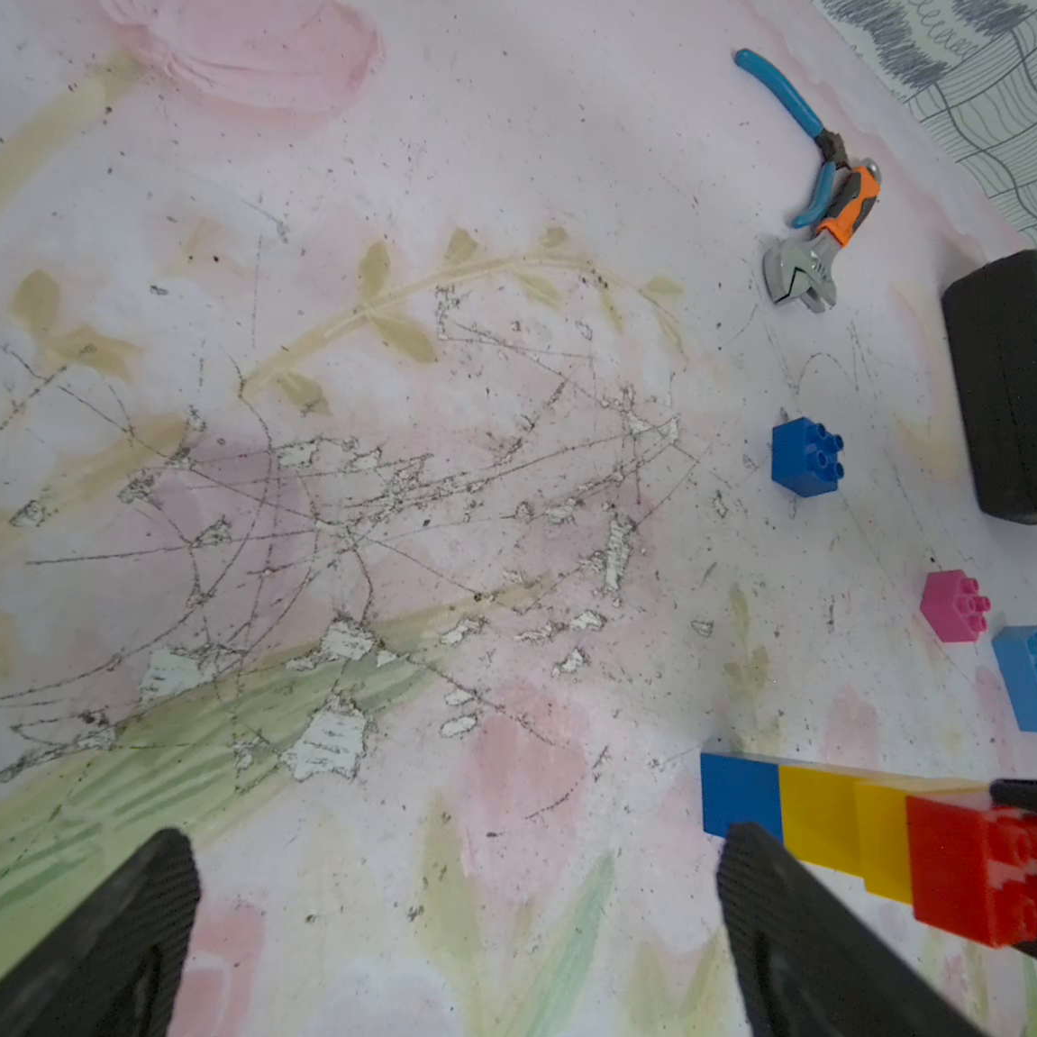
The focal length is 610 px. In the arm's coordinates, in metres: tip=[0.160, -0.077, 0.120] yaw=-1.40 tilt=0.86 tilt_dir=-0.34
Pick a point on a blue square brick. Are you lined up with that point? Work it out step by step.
Blue square brick: pixel (804, 445)
Where the gripper would land if it went straight down: (280, 775)
Offset right in the image ≈ 0.267 m
Offset up in the image ≈ 0.144 m
Image right, in the arm's axes = (cos(yaw), sin(yaw)) = (cos(-1.40), sin(-1.40)) = (0.170, -0.985)
Image up, in the arm's axes = (-sin(yaw), cos(yaw)) = (0.985, 0.170)
Move = offset right × image right + offset up × image up = 0.267 × (0.170, -0.985) + 0.144 × (0.985, 0.170) = (0.187, -0.239) m
New position = tip + move = (0.160, -0.077) + (0.187, -0.239) = (0.347, -0.316) m
Length of the move = √(0.187² + (-0.239)²) = 0.303 m
Lined up (within 0.02 m)? 0.303 ≥ 0.02, so no
